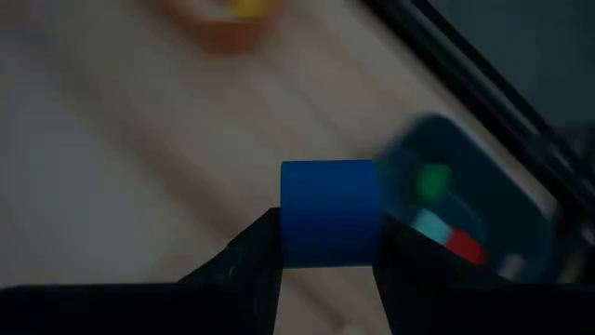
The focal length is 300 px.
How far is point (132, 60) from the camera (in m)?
0.259
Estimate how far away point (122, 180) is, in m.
0.241
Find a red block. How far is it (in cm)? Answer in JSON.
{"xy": [461, 245], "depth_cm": 27.0}
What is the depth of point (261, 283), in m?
0.070
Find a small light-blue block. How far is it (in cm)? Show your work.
Position in the image: (430, 226)
Endpoints: (416, 216), (450, 237)
Span in pixels = sqrt((450 - 416)^2 + (237 - 216)^2) = 40 px
Actual span: about 3.4 cm
Distance = focal length * actual span / span in pixels = 300 * 3.4 / 40 = 25.5 cm
